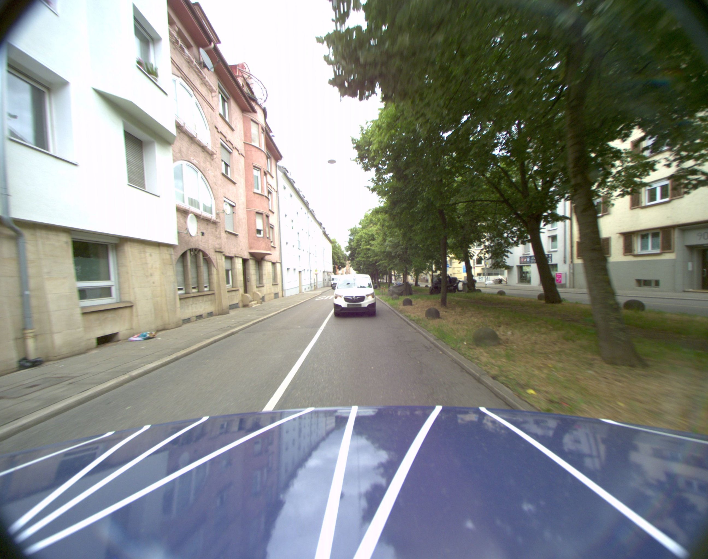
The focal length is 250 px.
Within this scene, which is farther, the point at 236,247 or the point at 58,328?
the point at 236,247

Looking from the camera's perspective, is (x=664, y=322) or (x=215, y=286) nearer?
(x=664, y=322)

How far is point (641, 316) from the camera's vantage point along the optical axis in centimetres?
768

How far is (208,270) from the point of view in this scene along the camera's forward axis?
11547mm

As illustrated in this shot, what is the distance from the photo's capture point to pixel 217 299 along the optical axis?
465 inches

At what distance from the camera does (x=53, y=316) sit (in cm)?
533

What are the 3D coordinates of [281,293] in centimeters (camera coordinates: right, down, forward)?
(-707, 105, 2380)

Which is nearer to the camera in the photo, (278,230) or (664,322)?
(664,322)

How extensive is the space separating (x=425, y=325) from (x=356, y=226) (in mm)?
35362

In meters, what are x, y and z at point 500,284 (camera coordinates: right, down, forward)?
(19.00, 0.35, 32.46)

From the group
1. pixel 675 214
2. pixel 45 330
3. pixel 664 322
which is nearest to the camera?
pixel 45 330

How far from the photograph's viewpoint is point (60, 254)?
18.2ft

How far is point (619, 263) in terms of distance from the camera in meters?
17.3

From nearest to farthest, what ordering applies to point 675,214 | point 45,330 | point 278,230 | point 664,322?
1. point 45,330
2. point 664,322
3. point 675,214
4. point 278,230

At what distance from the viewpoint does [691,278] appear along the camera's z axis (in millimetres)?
13994

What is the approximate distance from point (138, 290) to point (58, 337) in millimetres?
2302

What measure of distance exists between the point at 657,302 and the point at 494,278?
3321 centimetres

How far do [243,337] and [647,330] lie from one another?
1057 centimetres

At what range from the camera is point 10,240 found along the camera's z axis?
468 centimetres

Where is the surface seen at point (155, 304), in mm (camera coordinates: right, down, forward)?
(-6596, 739, 8179)

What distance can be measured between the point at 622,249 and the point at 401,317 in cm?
1838

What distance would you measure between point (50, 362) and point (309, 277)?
32.8 meters

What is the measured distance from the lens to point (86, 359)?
583cm
